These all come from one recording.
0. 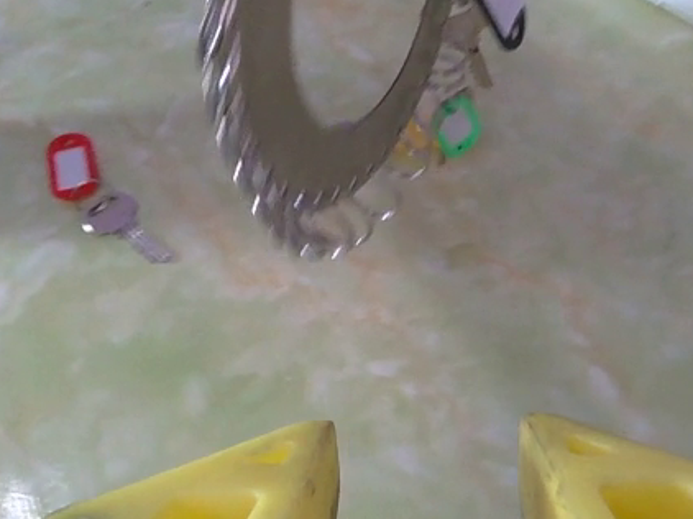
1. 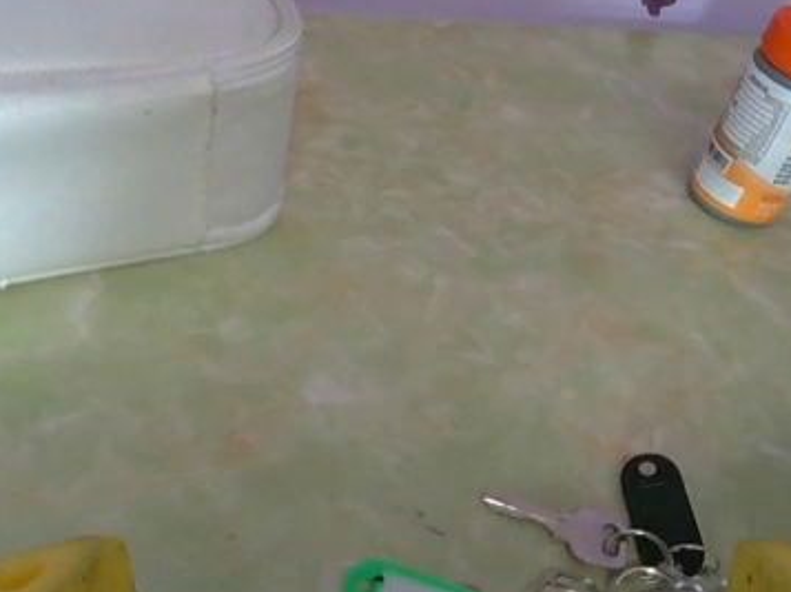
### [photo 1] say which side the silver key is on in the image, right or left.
right

